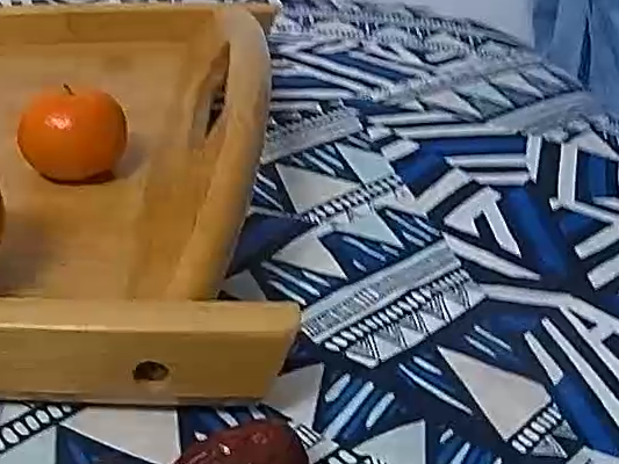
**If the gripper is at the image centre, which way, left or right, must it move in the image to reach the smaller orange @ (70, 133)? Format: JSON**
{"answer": "left"}

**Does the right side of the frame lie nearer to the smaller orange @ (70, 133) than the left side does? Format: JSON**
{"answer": "no"}

